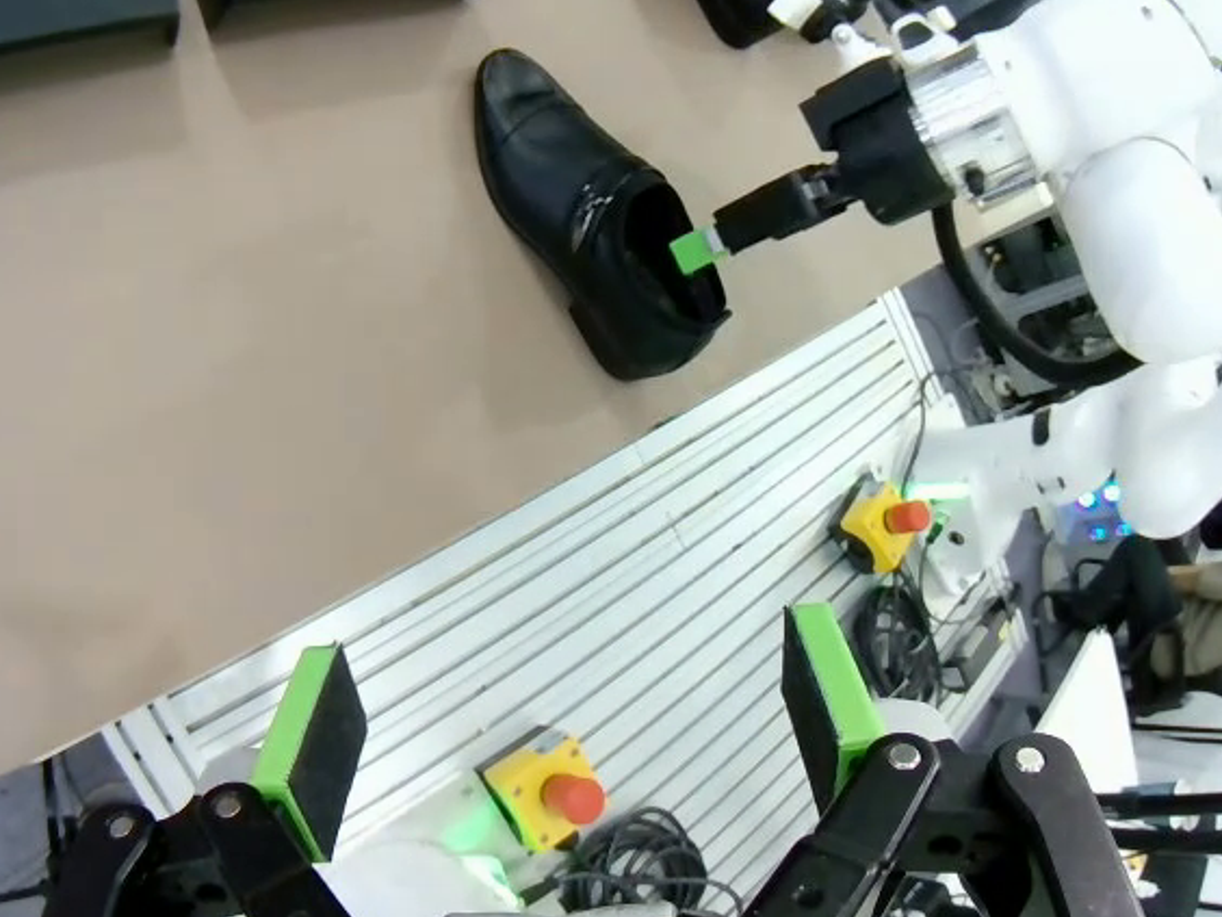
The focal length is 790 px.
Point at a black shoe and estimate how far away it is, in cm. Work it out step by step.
Position in the image: (581, 200)
Edge pixels: (530, 247), (651, 167)
Size in pixels = √((651 − 530)² + (247 − 167)²) = 145 px
Physical size ≈ 10.2 cm
Depth = focal length × physical size ÷ size in pixels = 790 × 10.2 ÷ 145 = 55.6 cm
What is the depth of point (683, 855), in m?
0.662
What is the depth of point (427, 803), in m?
0.582
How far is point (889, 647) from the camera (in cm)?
84.4
